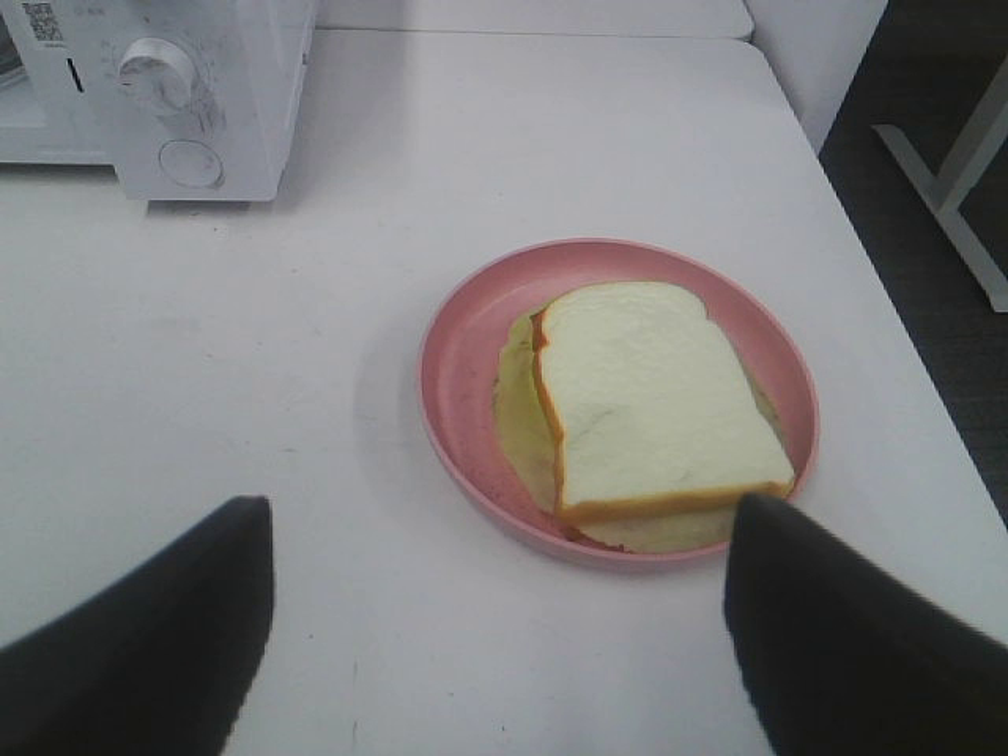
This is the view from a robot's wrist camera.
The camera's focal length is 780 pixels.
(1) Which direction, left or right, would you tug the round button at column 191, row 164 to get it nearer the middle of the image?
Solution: Right
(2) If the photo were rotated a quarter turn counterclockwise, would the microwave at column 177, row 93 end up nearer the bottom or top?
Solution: Bottom
